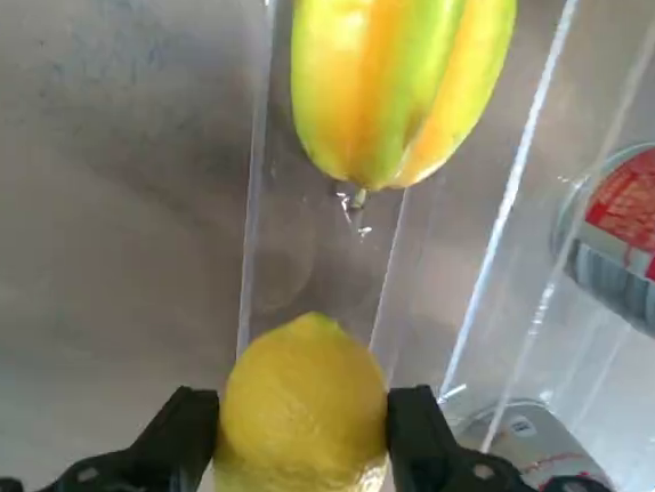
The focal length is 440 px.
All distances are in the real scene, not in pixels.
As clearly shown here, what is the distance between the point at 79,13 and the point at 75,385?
16.6 centimetres

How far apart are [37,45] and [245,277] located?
0.120m

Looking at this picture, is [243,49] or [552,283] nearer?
[243,49]

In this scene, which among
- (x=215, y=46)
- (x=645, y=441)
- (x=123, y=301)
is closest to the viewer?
(x=215, y=46)

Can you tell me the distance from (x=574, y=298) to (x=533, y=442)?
0.137 metres

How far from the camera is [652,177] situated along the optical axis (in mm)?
119

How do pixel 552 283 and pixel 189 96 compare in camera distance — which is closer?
pixel 189 96

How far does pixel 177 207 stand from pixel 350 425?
12.1 centimetres

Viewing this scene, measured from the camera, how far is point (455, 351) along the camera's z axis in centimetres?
26.0

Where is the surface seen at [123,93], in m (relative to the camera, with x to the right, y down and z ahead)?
(-0.077, -0.058, 0.170)

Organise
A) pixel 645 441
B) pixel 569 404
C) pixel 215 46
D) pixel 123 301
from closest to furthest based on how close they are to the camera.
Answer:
pixel 215 46
pixel 123 301
pixel 569 404
pixel 645 441

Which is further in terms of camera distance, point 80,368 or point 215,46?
point 80,368

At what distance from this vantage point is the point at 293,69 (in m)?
0.139

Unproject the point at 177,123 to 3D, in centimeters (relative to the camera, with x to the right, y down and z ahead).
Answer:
(-6.0, -4.9, 17.8)

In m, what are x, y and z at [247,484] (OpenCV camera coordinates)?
(-0.022, 0.066, 0.119)

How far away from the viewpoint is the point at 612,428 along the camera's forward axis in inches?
12.90

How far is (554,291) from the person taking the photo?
0.841ft

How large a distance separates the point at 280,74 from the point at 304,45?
4.8 centimetres

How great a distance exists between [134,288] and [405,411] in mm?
140

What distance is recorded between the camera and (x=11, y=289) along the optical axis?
0.628 feet

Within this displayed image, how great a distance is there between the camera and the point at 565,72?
20.2 centimetres

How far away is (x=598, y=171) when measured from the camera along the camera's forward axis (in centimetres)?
13.3

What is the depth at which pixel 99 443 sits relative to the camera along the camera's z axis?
23.4cm
